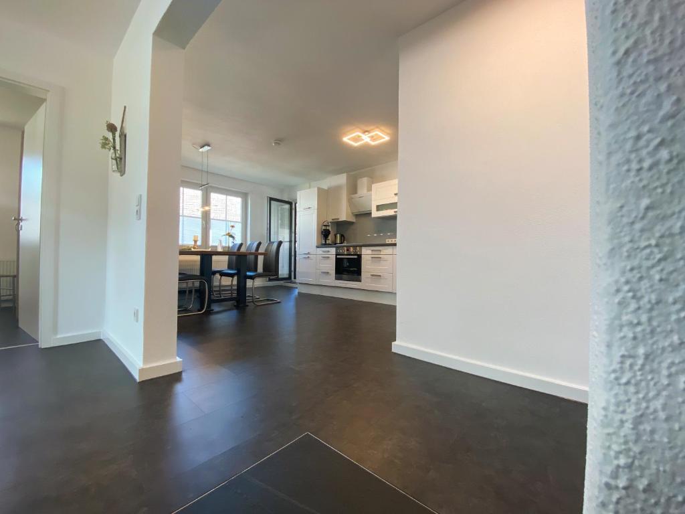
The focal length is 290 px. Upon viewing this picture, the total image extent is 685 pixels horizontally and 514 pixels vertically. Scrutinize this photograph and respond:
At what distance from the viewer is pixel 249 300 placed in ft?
15.5

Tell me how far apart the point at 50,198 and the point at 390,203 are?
163 inches

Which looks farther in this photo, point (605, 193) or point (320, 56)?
point (320, 56)

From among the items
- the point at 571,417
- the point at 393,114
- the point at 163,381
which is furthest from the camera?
the point at 393,114

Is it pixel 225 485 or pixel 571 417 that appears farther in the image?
pixel 571 417

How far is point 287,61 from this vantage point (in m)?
2.64

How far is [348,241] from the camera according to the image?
244 inches

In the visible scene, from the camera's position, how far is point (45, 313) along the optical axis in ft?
7.43

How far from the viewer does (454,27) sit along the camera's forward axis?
203cm

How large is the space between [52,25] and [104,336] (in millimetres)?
2413

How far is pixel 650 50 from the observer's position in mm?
217

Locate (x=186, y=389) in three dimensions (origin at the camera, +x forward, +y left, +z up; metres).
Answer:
(1.60, 0.85, -0.72)

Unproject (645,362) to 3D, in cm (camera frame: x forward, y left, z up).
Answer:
(22, -23, -8)

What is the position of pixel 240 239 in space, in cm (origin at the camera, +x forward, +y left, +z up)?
(686, 238, 40)

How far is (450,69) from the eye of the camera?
6.67 ft

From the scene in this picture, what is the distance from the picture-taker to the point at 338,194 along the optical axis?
6.05 m

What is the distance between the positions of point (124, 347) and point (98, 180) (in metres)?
1.48

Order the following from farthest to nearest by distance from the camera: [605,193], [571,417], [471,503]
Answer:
[571,417] → [471,503] → [605,193]

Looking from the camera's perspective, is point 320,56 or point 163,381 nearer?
point 163,381

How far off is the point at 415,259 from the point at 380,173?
150 inches

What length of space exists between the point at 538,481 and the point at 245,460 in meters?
1.02

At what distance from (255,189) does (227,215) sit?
93 centimetres

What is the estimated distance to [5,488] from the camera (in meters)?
0.93
